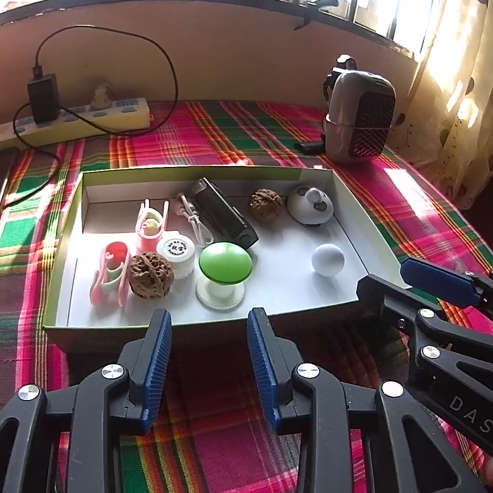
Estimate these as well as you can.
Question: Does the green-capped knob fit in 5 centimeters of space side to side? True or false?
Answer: True

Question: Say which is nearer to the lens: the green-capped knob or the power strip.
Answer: green-capped knob

